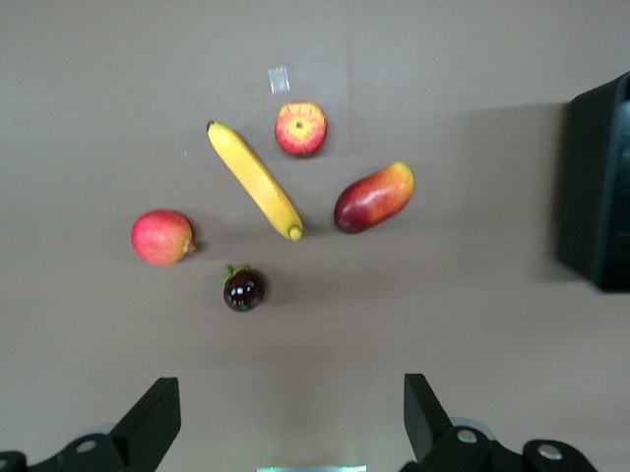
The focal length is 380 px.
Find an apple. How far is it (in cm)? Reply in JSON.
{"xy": [300, 122], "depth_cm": 46.5}
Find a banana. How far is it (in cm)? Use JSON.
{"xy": [241, 161], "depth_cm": 50.4}
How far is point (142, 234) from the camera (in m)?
0.50
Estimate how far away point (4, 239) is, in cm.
57.5
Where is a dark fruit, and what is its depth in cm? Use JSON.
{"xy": [243, 284], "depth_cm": 53.2}
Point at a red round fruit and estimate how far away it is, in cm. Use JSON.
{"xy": [160, 233], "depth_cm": 50.1}
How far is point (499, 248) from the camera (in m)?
0.56
